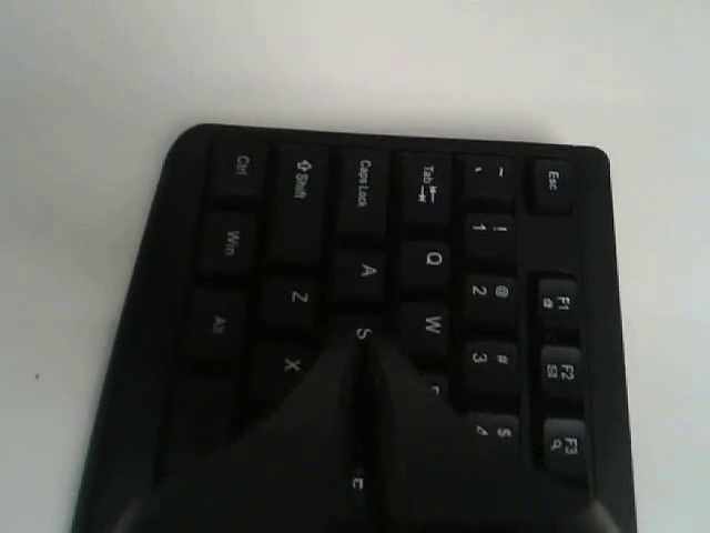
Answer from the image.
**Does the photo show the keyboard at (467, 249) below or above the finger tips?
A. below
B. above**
B

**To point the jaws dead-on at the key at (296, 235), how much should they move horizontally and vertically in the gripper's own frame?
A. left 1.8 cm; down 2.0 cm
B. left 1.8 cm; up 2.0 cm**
B

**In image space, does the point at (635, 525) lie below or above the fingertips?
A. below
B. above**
A

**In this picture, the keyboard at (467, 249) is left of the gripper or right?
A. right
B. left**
A

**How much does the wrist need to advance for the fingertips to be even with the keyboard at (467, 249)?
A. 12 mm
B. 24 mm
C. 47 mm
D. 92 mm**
C

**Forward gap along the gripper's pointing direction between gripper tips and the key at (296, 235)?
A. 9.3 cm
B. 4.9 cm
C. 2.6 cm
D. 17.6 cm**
B

